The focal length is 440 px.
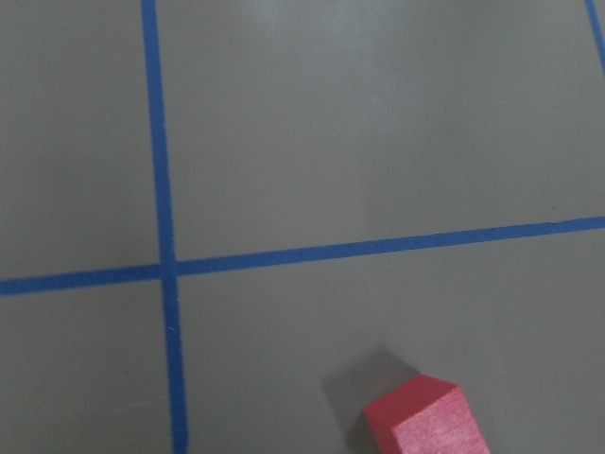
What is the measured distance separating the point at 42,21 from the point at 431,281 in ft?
1.094

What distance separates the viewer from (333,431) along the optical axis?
0.984 ft

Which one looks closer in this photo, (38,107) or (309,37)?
(38,107)

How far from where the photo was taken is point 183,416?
0.922 feet

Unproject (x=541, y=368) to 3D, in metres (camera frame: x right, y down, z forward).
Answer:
(0.187, 0.109, 0.342)

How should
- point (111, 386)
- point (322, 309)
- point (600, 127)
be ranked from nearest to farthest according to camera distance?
point (111, 386) → point (322, 309) → point (600, 127)

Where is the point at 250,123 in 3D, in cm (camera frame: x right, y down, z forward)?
(-3.8, -7.7, 32.1)

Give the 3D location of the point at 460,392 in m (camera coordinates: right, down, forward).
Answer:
(0.098, 0.102, 0.272)

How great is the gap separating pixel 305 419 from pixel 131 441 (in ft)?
0.365

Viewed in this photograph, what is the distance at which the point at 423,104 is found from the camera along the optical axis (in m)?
0.355

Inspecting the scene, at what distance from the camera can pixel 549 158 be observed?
0.376m

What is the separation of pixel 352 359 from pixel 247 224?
0.121m

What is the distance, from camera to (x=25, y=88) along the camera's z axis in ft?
0.954

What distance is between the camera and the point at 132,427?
27.3 cm

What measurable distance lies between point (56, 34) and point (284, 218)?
0.662 feet

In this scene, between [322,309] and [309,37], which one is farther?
[309,37]

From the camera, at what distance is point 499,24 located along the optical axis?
386 millimetres

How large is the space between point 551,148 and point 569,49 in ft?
0.333

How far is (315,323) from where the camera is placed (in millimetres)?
308

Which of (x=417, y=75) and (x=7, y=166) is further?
(x=417, y=75)

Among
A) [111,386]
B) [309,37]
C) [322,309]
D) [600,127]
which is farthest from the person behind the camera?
[600,127]

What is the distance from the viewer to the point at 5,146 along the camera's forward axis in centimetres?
28.3

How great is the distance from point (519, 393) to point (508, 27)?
30.9 centimetres
